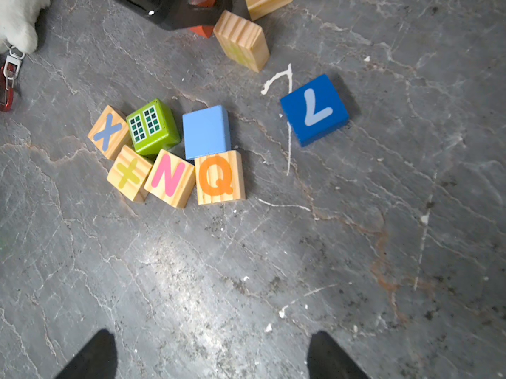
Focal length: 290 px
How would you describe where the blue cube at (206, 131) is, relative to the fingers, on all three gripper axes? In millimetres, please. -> Left by 8 mm, up by 30 mm, forward by 121 mm
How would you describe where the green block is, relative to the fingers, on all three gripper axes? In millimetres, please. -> Left by 46 mm, up by 29 mm, forward by 130 mm
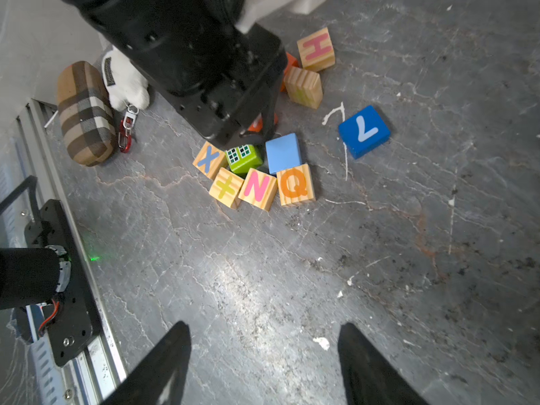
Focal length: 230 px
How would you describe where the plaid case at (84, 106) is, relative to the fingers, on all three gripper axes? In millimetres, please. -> Left by 239 mm, up by 61 mm, forward by 250 mm
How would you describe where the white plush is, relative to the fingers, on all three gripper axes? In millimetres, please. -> Left by 174 mm, up by 82 mm, forward by 244 mm
